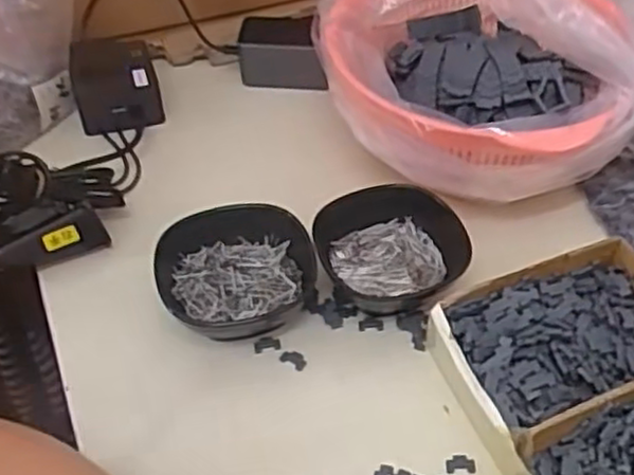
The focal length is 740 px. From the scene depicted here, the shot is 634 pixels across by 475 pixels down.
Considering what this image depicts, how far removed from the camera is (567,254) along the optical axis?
0.52 metres

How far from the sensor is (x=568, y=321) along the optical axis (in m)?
0.50

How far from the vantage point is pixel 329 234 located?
56.4cm

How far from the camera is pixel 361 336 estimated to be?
534mm

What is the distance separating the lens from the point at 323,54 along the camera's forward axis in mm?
596

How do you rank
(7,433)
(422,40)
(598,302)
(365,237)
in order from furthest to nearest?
(422,40)
(365,237)
(598,302)
(7,433)

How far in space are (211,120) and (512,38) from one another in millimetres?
290

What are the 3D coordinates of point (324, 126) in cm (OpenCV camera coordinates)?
(0.8, -10.9, 72.9)

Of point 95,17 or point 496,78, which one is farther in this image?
point 95,17

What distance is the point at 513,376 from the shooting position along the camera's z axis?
474mm

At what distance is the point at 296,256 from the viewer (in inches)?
22.35

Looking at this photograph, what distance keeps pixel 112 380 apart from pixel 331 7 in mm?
337

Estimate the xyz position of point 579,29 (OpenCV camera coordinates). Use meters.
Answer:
(0.212, -0.169, 0.583)

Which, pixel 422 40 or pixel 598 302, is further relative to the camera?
pixel 422 40

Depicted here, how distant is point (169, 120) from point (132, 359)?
0.817ft

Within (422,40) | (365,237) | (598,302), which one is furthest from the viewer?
(422,40)

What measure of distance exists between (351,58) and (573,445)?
35.8cm

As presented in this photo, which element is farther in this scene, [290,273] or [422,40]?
[422,40]

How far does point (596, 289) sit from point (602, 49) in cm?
19.7

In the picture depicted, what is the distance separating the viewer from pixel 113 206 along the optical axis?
608mm

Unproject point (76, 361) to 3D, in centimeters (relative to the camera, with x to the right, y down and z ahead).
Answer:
(-17.0, 8.8, 54.5)

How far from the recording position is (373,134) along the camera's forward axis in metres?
0.58

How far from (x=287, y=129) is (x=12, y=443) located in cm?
41.4
